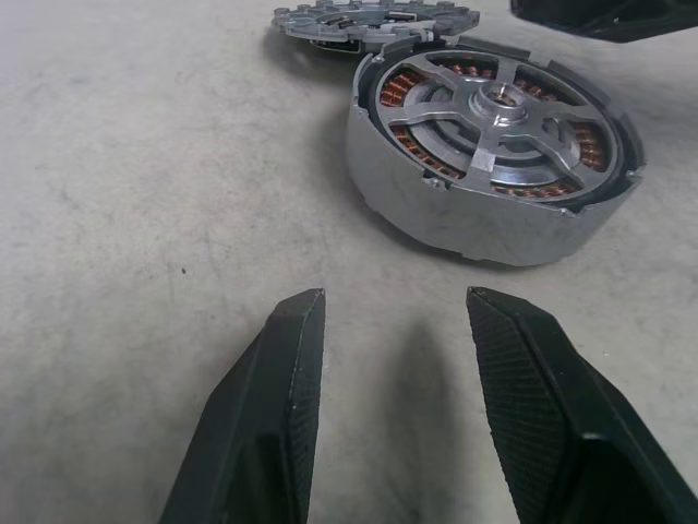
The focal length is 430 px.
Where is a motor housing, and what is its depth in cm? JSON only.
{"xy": [480, 209], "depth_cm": 8.6}
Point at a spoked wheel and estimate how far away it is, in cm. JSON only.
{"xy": [495, 122], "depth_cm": 12.8}
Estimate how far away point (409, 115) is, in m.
0.129
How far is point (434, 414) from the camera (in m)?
0.078
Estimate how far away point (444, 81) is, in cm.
13.8
